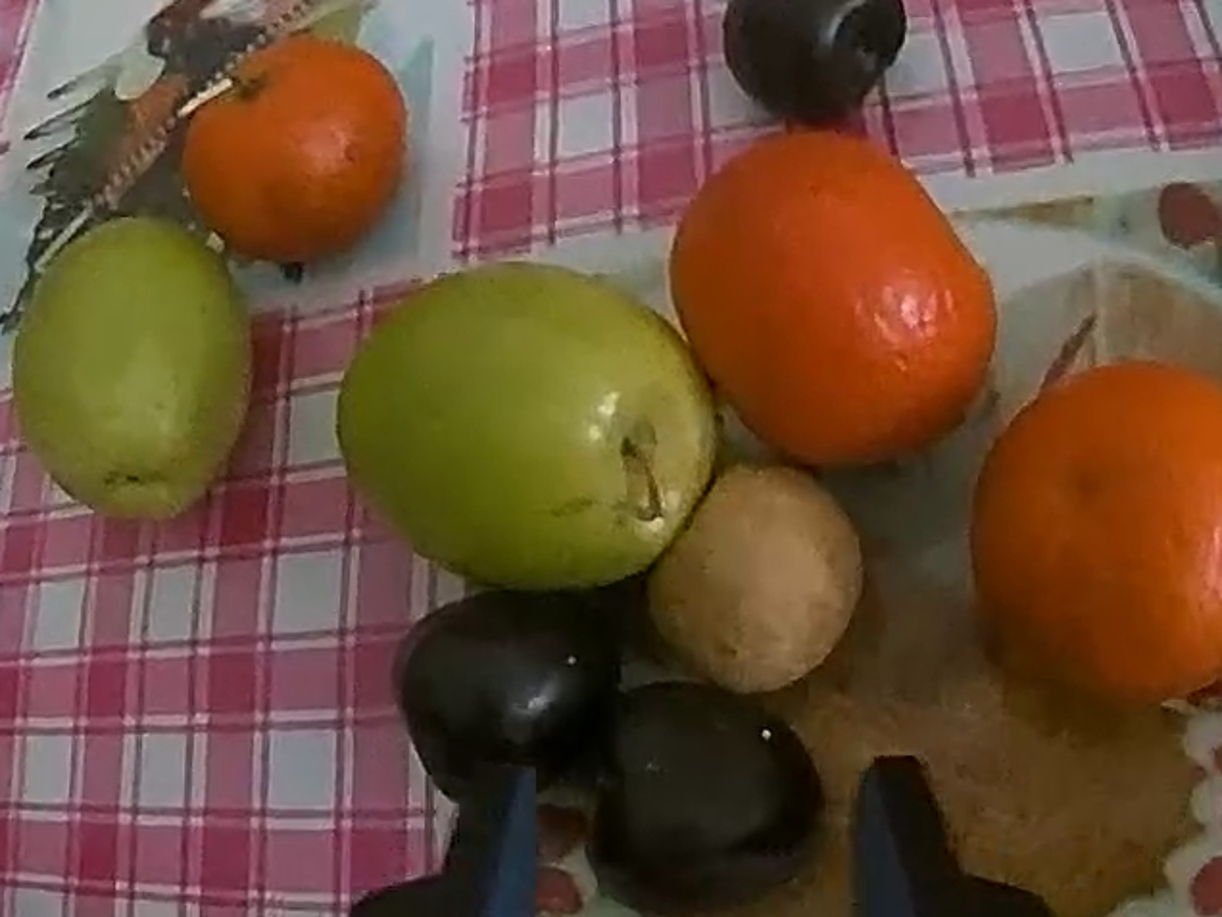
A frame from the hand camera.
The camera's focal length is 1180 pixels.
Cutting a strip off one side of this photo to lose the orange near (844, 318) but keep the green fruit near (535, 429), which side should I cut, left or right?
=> right
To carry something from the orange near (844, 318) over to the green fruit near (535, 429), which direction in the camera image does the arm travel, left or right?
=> left
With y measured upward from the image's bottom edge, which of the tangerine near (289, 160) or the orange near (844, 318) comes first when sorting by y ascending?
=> the orange
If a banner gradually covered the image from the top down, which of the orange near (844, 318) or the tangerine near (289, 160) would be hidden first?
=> the tangerine
